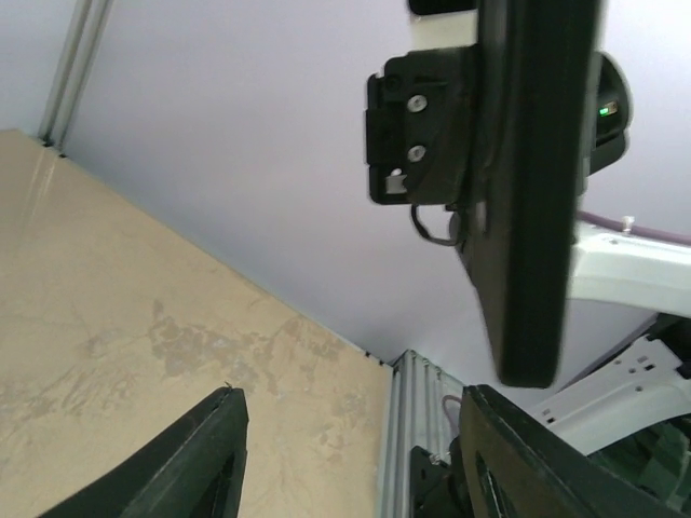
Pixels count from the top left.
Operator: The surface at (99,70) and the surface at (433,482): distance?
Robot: about 78.3 cm
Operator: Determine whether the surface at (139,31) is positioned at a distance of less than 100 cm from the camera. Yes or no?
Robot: yes
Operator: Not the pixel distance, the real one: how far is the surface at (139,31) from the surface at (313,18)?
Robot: about 26.5 cm
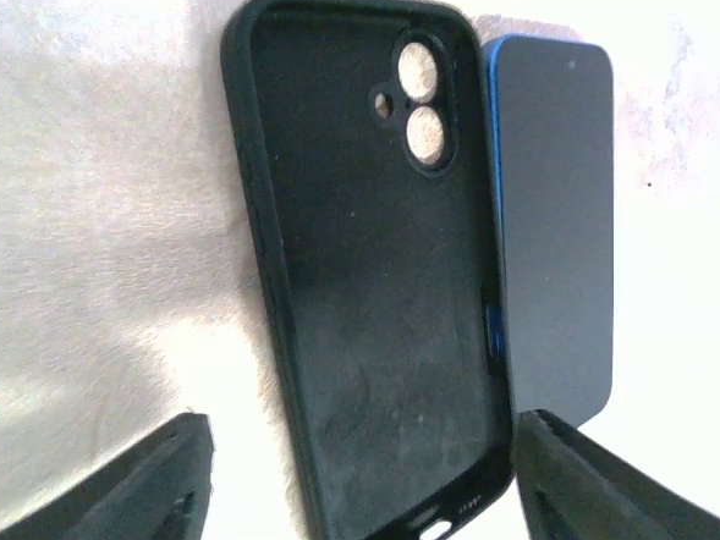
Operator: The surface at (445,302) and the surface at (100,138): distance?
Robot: about 10.2 cm
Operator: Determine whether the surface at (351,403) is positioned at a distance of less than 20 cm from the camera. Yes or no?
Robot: yes
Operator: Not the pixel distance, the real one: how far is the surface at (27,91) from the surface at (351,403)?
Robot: about 10.1 cm
